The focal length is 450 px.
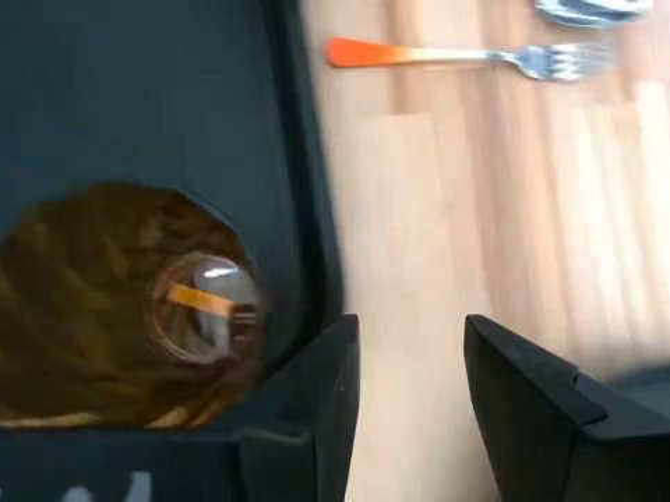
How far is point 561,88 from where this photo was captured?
0.274m

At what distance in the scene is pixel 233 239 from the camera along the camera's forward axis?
254 millimetres

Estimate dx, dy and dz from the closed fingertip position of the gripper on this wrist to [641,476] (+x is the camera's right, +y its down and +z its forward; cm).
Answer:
(1.4, 0.6, -6.1)

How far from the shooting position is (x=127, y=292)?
0.250 metres

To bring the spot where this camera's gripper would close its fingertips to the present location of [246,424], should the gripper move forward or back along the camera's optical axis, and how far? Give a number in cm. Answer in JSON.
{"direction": "back", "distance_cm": 4.9}

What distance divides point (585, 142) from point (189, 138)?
0.239 m

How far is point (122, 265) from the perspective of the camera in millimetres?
251

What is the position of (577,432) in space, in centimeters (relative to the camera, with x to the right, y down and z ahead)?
(3.3, 2.5, 5.9)

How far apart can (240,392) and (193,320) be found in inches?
1.82

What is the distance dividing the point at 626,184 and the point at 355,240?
0.178 metres

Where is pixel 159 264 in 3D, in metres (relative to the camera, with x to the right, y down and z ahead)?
(-0.093, 0.007, 0.252)

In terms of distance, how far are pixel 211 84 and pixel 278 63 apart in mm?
40

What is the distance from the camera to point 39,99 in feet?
0.842

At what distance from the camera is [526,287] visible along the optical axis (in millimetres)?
261

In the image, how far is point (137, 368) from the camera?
24.6 centimetres

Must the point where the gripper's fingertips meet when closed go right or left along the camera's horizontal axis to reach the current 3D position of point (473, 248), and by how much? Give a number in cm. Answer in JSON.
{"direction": "right", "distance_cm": 6.2}

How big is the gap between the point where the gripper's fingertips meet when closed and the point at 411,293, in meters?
0.151

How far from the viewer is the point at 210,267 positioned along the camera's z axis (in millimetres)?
252

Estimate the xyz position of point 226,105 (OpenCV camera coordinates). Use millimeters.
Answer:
(-60, -82, 261)

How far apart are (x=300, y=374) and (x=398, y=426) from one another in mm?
197

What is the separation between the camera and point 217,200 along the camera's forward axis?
0.839ft

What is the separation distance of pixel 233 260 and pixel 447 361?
0.436 feet
